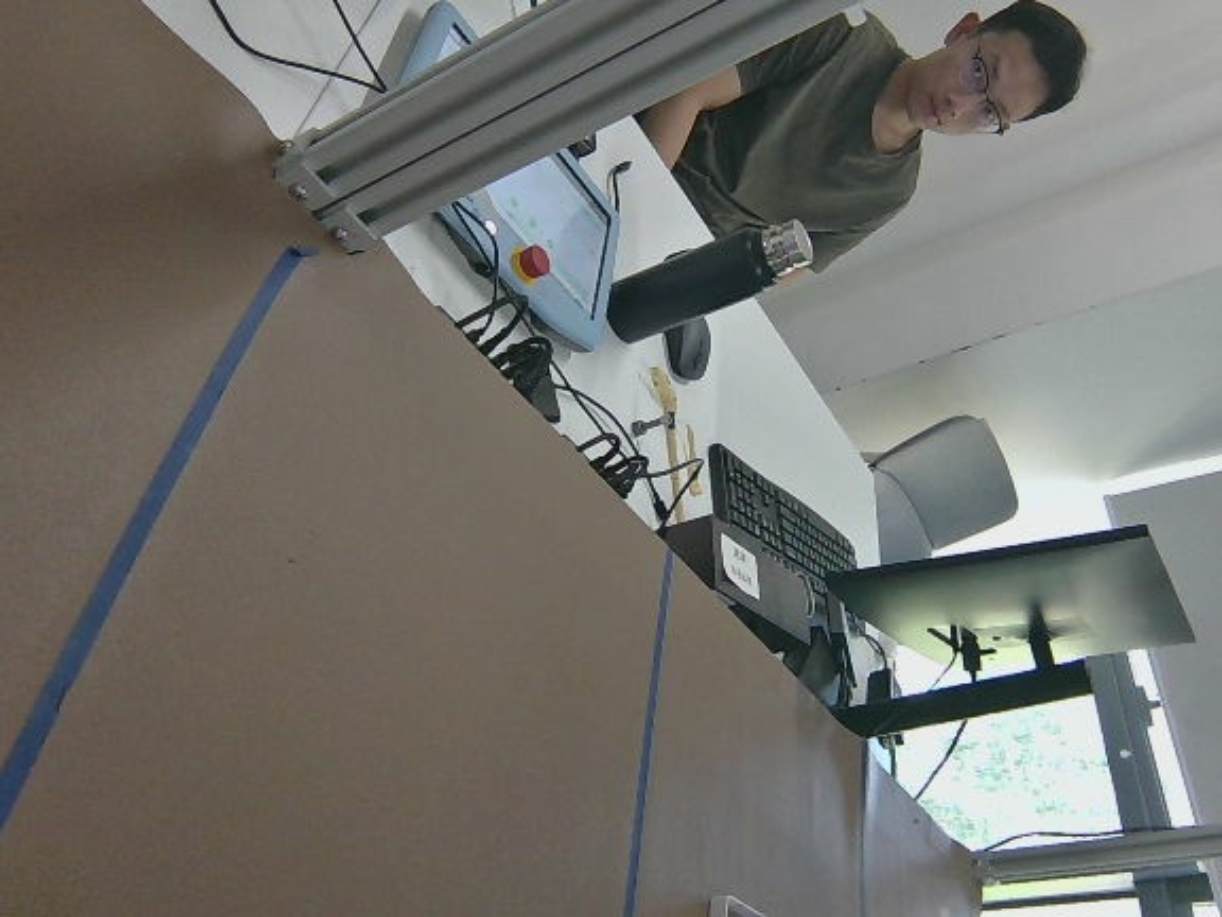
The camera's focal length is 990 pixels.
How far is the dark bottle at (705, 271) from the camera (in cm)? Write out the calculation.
Real size ≈ 6.7 cm
Edges: (696, 248), (720, 307)
Apparent size = √((720 - 696)² + (307 - 248)²) = 64 px
Depth = focal length × real size / apparent size = 990 × 6.7 / 64 = 103.6 cm
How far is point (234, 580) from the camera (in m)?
0.45
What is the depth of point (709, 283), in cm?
102.5
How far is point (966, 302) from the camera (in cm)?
240.2
